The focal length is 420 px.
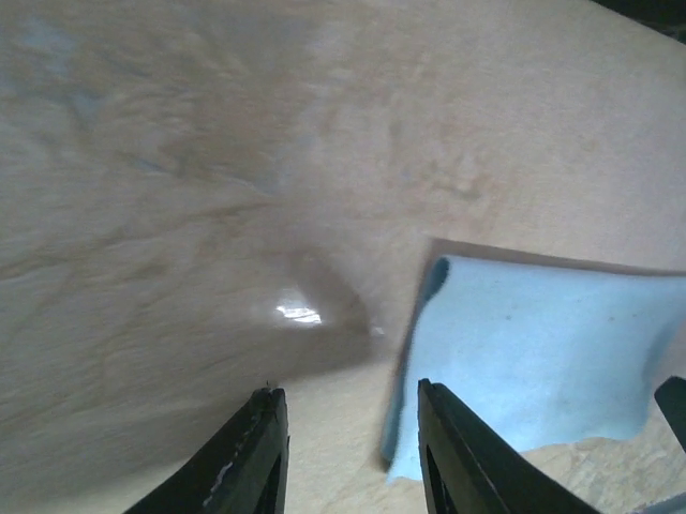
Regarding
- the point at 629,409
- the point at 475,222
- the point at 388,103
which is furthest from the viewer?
the point at 629,409

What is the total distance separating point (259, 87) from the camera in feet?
0.239

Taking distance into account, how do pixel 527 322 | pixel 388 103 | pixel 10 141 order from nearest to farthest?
pixel 10 141 < pixel 388 103 < pixel 527 322

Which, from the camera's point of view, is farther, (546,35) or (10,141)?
(546,35)

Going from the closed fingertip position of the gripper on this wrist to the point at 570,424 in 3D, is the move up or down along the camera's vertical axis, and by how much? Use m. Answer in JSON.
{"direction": "down", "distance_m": 0.031}

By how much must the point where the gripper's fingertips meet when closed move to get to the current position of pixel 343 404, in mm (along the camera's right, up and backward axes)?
(-2, -3, -11)

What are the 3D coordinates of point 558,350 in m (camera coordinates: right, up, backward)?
(0.072, -0.031, -0.140)

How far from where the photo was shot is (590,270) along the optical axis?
133 mm

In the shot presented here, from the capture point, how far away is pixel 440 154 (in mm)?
94

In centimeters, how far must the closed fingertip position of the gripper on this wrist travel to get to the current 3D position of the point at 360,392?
1.2

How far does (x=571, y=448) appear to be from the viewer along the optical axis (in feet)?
0.553

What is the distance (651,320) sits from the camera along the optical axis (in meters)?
0.162

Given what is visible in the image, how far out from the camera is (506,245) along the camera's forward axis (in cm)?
11.3

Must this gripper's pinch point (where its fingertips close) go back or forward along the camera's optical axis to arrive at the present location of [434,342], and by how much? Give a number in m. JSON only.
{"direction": "forward", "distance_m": 0.018}

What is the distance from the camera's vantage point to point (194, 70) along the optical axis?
0.223ft

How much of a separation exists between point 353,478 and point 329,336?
4.9cm

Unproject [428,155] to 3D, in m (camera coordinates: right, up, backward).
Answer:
(0.018, 0.023, -0.093)

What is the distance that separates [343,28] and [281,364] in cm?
7.0

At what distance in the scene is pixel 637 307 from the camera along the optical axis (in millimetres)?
154

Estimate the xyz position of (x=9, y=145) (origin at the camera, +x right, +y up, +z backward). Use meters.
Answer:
(-0.049, 0.017, -0.061)

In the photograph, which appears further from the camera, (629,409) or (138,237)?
(629,409)

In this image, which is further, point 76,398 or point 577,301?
point 577,301

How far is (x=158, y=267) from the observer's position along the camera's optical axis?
0.076m

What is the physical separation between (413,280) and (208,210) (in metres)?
0.051

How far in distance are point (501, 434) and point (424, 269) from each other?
7.7 cm

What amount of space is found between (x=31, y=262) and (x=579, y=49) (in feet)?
0.409

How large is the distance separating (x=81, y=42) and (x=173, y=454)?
80mm
